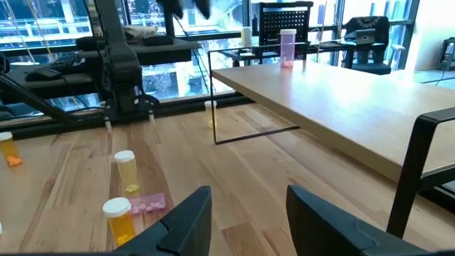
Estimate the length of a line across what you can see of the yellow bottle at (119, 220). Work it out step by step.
True size ≈ 2.3 cm
Edge pixels: (109, 224), (131, 216)
Size in the image = √((131 − 109)² + (224 − 216)²) = 23 px
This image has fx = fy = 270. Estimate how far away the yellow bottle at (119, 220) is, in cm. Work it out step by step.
Distance = focal length × true size / size in the image = 270 × 2.3 / 23 = 27.0 cm
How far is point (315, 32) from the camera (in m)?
3.500
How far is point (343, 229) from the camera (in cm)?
6.8
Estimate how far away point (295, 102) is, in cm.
27.9
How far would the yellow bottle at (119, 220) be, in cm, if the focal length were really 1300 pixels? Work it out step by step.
Distance = focal length × true size / size in the image = 1300 × 2.3 / 23 = 130.0 cm
